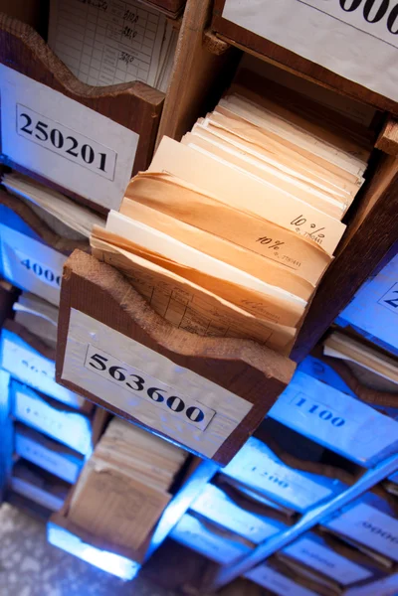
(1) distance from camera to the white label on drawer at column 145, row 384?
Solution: About 0.502 m.
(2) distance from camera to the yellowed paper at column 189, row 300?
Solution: About 0.439 m.
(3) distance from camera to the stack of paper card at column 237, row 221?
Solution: About 0.443 m.
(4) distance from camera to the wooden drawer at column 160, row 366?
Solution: About 0.473 m.
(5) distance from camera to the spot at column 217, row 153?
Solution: About 0.474 m.
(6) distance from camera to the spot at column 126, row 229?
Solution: About 0.430 m.
